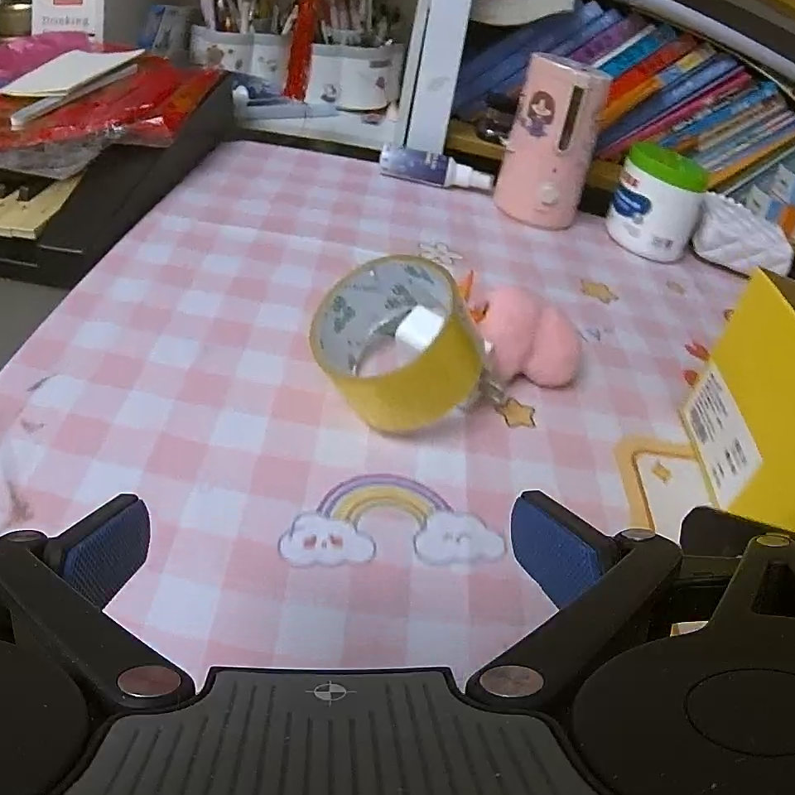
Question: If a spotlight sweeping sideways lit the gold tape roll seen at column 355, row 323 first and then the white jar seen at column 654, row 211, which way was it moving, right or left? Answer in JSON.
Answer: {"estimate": "right"}

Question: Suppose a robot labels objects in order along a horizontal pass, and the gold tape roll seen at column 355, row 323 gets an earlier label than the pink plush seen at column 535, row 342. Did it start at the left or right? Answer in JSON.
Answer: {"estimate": "left"}

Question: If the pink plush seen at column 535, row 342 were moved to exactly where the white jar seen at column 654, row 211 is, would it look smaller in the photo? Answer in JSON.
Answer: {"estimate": "yes"}

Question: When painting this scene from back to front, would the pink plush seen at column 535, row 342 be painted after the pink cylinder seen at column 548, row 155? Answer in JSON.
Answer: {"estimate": "yes"}

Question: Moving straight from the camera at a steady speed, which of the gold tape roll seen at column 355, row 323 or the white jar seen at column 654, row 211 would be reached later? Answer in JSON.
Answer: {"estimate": "the white jar"}

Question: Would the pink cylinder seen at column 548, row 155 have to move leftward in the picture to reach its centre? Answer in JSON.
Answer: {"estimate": "yes"}

